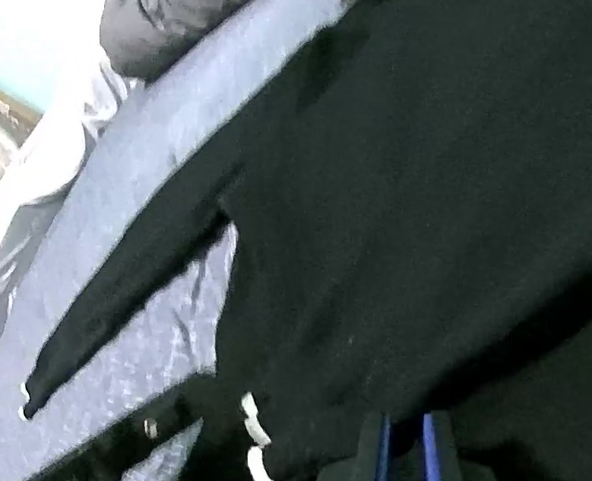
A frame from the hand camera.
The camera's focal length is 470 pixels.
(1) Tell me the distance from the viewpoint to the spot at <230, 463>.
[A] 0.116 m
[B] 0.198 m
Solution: [B]
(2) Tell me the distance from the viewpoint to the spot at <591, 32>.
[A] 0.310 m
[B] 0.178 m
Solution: [B]
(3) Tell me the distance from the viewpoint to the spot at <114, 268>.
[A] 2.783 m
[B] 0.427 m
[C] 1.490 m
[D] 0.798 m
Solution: [B]
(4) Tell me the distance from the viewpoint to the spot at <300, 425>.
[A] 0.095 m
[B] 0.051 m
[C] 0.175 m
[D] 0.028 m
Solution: [C]
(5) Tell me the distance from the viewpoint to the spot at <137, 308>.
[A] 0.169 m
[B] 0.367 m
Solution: [B]
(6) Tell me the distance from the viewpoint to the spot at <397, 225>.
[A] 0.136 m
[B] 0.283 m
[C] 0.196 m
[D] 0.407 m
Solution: [C]
